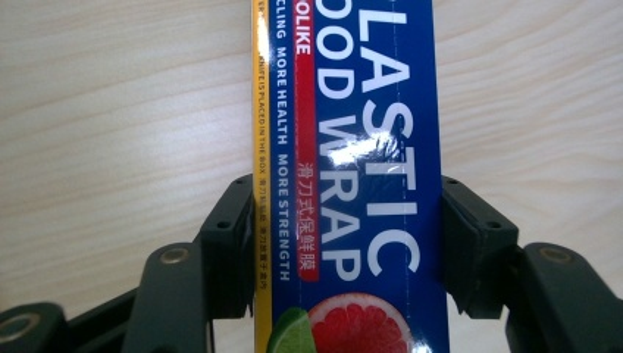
| the wrap box seen at (353, 147) camera depth | 89 mm. |
| the spot at (209, 255) distance from the wrap box seen at (353, 147) | 46 mm. |
| the spot at (137, 203) ↔ the spot at (84, 241) distance | 31 mm. |
